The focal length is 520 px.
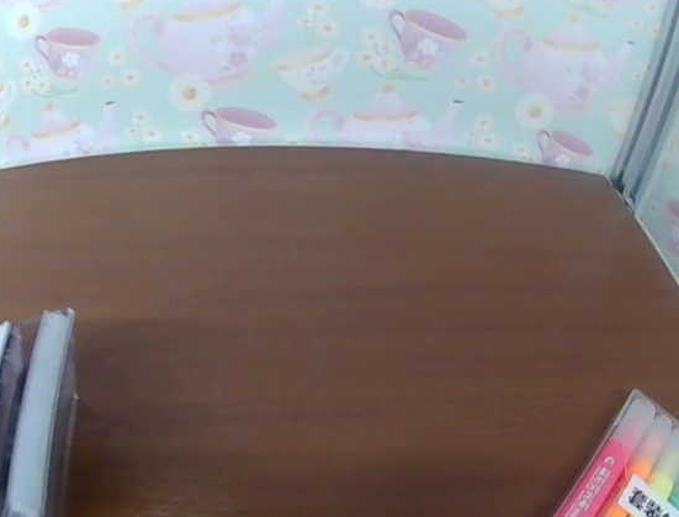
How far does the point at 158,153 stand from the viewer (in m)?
0.426

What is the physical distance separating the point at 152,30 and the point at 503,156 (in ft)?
1.164

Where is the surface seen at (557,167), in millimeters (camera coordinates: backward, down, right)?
(-474, -95, 211)

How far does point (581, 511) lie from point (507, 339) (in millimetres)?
115

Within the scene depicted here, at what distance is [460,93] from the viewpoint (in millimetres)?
456

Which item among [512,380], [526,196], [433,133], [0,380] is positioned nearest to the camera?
[0,380]

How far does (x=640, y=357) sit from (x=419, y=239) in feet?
0.555

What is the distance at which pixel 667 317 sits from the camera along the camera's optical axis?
1.049 feet

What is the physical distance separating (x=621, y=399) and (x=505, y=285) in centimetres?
10.6

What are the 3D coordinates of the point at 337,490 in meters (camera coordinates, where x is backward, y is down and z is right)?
(-0.215, 0.102, -0.002)

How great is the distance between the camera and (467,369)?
272mm

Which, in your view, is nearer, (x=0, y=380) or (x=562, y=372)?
(x=0, y=380)

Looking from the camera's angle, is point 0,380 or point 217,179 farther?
point 217,179

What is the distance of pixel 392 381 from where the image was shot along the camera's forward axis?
0.262 meters

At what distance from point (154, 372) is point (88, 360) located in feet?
0.139

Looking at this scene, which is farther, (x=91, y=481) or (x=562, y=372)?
(x=562, y=372)

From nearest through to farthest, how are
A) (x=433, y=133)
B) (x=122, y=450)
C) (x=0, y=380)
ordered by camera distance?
(x=0, y=380) < (x=122, y=450) < (x=433, y=133)

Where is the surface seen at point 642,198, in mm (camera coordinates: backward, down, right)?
(-489, -76, 324)

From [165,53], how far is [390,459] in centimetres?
37.9

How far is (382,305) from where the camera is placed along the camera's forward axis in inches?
11.95

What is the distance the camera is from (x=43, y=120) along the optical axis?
0.433 metres

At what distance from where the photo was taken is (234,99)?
0.450 metres

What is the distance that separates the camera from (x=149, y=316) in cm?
28.5
